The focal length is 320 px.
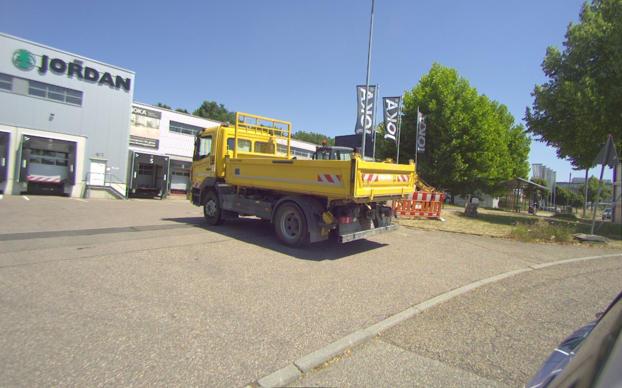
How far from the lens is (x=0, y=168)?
912 inches

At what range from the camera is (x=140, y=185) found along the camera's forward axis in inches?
1276

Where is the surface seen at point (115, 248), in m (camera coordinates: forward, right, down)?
(5.81, -3.45, 1.02)

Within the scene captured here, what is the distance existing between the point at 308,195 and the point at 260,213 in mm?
1362

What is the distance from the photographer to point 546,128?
14.3 m

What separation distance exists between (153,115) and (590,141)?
36.7 meters

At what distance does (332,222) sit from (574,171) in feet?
76.5

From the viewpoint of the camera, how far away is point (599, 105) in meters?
11.3

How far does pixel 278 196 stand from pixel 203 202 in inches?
108

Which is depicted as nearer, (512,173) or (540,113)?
(540,113)

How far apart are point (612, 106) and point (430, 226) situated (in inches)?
326

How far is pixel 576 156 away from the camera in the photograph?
63.2 feet

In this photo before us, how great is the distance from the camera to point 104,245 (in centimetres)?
596

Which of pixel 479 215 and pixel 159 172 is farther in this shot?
pixel 159 172

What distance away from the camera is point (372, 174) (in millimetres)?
6122

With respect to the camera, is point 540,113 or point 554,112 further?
point 554,112

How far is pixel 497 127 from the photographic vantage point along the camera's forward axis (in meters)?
26.9

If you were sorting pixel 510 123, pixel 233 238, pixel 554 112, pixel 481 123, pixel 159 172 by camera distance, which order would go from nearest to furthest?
pixel 233 238
pixel 554 112
pixel 481 123
pixel 510 123
pixel 159 172

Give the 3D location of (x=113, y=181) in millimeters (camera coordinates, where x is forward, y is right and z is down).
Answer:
(28612, -17196, -716)

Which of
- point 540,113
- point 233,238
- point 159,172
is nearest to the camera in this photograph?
point 233,238

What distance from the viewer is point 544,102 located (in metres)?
13.7

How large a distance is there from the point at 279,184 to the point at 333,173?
153cm

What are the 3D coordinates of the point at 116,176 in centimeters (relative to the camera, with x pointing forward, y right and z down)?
(2875, -1705, -123)
